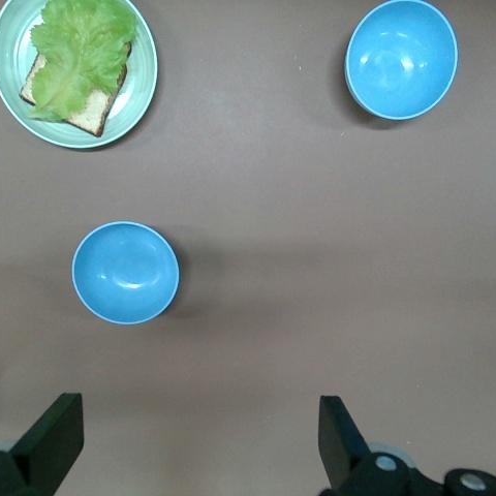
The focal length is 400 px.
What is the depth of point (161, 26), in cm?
49.8
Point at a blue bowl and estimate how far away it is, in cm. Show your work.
Pixel: (401, 61)
Endpoints: (345, 59), (457, 59)
Size in the image = 457 − 345 = 112 px
Actual size ≈ 13.0 cm
Distance from the camera = focal length × actual size / size in the image = 400 × 13.0 / 112 = 46.4 cm
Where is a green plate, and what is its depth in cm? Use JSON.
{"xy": [12, 51], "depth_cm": 48.6}
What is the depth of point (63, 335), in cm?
57.4
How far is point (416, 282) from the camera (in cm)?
57.8
